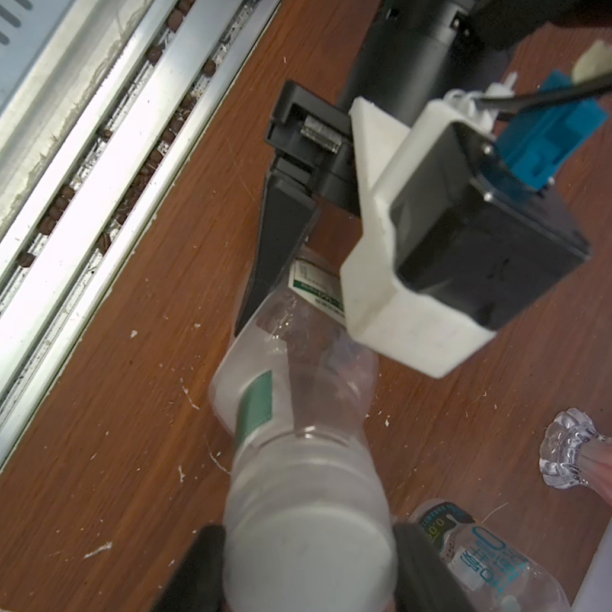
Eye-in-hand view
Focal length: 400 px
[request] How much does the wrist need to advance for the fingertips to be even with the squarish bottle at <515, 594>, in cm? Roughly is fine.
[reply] 12 centimetres.
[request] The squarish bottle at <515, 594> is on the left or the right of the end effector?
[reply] Right.
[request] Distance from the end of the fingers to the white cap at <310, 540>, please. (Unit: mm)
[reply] 16 millimetres.
